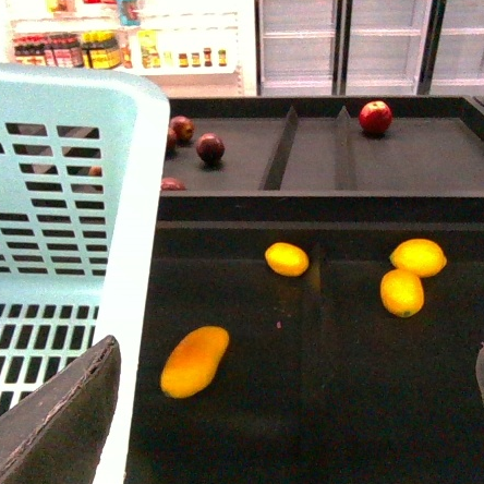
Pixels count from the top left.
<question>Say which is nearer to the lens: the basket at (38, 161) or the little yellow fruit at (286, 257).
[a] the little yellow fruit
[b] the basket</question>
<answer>b</answer>
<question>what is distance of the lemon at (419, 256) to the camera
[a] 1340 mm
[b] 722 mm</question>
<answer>b</answer>
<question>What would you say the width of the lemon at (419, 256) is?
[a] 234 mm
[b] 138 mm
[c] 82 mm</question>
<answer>c</answer>
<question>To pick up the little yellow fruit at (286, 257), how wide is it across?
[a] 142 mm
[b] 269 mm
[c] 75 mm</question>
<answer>c</answer>
